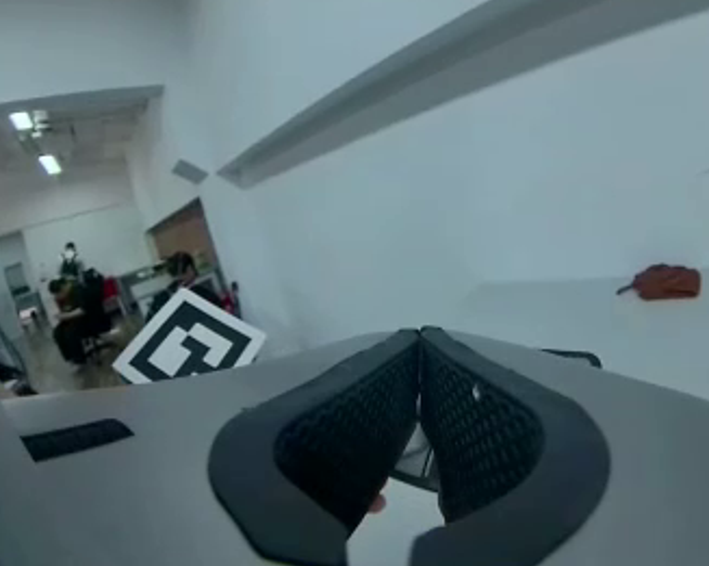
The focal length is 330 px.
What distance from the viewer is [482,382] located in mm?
83

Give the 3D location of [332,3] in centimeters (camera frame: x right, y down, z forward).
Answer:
(-8.7, -72.8, 66.6)

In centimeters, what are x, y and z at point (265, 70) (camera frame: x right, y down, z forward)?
(-34.9, -73.1, 100.2)

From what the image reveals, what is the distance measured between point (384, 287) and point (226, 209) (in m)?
1.034

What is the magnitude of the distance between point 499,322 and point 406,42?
69.0 cm

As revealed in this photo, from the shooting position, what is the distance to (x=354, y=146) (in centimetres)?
103.0

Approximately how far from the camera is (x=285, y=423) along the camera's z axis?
0.075m

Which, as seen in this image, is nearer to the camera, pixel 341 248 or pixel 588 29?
pixel 588 29

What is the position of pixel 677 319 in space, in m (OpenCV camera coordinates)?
(0.576, 0.118, 0.455)

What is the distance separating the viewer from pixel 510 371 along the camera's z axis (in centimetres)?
8.4

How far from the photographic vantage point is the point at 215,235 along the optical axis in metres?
1.890

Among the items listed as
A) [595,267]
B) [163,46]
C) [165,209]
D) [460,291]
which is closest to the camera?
[595,267]

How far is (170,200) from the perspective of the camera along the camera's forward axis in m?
2.985

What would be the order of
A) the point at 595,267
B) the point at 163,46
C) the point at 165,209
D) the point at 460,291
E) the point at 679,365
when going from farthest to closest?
the point at 165,209, the point at 163,46, the point at 460,291, the point at 595,267, the point at 679,365

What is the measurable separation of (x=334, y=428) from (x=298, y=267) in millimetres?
1619

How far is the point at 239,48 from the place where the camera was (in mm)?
1079

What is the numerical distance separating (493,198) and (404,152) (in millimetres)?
302

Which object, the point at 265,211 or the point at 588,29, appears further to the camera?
the point at 265,211

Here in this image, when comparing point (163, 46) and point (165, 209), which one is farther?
point (165, 209)

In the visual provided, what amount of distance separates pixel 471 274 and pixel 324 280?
773 millimetres

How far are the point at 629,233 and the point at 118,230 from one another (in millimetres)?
6134

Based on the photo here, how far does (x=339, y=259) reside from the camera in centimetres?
138.6

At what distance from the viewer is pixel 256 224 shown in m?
1.806
